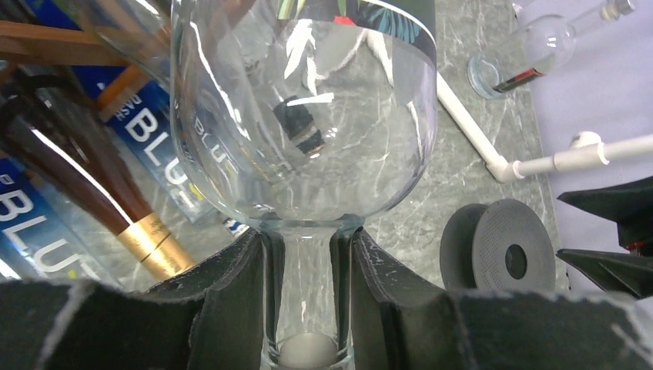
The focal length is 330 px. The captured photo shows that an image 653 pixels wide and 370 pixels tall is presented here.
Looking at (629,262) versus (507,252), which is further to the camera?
(507,252)

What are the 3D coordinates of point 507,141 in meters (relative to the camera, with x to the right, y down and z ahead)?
(0.368, -0.092, 0.667)

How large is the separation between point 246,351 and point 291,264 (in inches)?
1.15

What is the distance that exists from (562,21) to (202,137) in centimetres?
64.1

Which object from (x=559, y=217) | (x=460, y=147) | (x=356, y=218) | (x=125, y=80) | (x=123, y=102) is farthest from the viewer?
(x=559, y=217)

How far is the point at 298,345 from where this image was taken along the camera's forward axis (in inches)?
4.36

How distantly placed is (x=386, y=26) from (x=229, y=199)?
65mm

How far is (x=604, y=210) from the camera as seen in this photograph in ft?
1.363

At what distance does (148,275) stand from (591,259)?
47.3 cm

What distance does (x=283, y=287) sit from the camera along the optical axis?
11.2 centimetres

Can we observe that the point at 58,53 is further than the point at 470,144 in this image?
No

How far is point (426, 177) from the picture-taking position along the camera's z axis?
1.804 feet

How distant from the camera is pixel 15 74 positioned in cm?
19.9

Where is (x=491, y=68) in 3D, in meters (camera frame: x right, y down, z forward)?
(0.311, -0.222, 0.617)

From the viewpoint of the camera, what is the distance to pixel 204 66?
8.8cm

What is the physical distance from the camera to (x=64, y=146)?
8.26 inches

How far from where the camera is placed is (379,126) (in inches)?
3.75

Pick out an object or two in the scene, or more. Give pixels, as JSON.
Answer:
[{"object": "clear glass wine bottle", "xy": [309, 116]}]
